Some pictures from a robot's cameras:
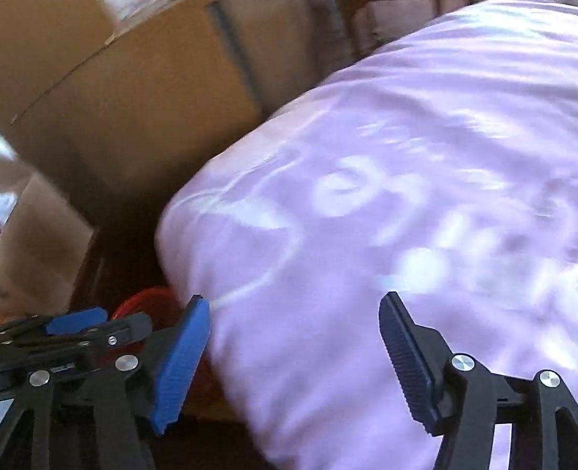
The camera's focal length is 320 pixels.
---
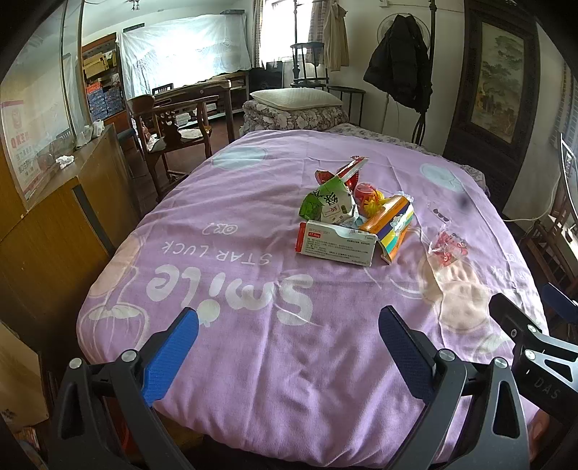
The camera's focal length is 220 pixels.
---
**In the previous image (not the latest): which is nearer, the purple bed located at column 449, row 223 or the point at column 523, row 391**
point at column 523, row 391

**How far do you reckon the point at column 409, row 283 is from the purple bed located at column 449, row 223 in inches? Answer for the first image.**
2.1

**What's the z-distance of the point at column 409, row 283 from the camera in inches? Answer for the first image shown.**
7.4

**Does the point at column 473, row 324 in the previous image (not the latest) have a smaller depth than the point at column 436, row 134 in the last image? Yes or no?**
Yes.

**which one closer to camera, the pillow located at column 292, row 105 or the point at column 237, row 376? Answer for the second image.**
point at column 237, row 376

